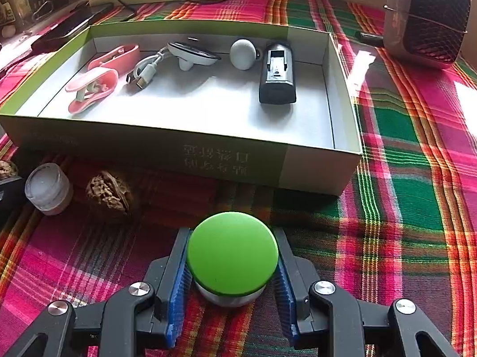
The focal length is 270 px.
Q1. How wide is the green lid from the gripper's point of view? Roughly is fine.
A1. approx. 3cm

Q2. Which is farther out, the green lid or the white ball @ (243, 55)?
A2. the white ball

